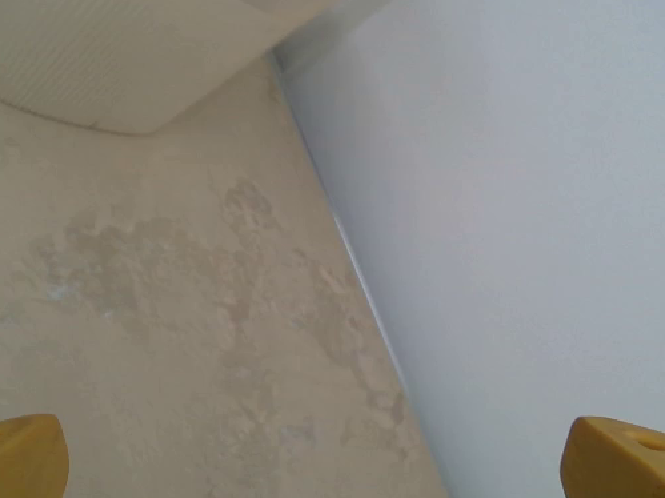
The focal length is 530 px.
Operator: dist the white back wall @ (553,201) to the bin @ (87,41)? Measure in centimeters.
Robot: 53.9
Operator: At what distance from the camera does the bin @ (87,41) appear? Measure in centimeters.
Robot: 37.0
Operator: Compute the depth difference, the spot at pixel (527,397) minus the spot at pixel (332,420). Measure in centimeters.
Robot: 13.0
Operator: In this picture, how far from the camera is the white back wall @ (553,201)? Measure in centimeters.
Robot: 65.4
